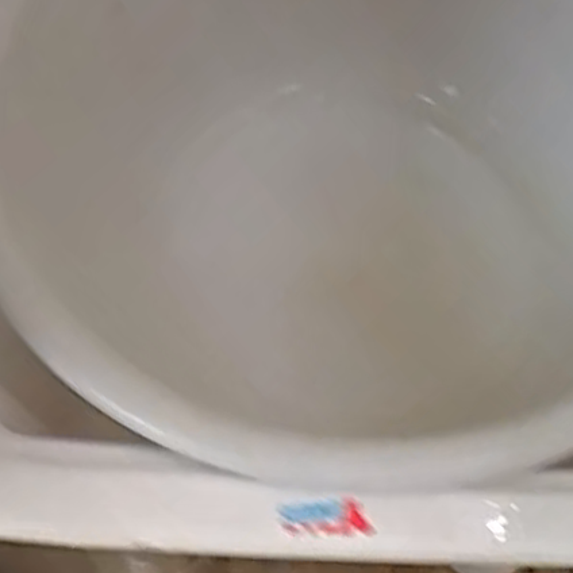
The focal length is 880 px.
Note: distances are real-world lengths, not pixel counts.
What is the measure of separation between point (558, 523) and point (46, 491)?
182mm

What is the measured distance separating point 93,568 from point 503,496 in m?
0.440

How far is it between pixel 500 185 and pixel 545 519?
25.8 centimetres

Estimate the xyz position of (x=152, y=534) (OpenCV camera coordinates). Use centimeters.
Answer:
(-4.7, 8.7, 30.5)

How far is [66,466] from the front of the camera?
1.039ft

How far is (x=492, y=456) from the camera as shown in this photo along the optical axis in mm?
311

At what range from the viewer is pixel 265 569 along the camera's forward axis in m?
0.665

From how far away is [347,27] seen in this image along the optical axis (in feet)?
1.697

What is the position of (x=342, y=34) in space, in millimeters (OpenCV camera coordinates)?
(33, -145, 519)

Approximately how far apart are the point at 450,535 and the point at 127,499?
0.376 feet

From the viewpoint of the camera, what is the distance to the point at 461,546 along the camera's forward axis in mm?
302

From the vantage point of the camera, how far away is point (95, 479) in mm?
314

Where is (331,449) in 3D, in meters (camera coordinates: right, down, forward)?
(0.016, 0.058, 0.306)

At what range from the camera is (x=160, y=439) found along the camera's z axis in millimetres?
312

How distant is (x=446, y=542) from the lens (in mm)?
302

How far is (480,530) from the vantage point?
0.303 meters
